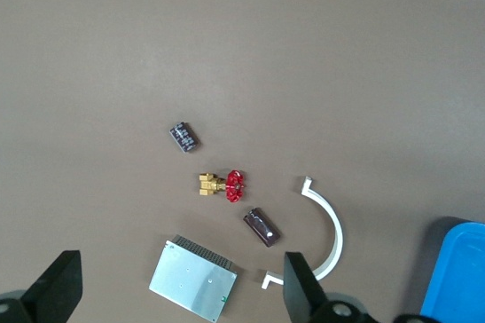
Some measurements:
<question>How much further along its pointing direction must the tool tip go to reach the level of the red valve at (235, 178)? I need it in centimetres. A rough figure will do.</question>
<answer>38</answer>
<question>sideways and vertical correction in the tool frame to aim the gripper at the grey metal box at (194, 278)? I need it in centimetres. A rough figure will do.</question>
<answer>left by 1, down by 20</answer>
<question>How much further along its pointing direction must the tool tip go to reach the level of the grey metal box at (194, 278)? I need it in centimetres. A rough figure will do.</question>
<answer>40</answer>
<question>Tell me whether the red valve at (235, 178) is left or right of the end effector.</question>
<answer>right</answer>
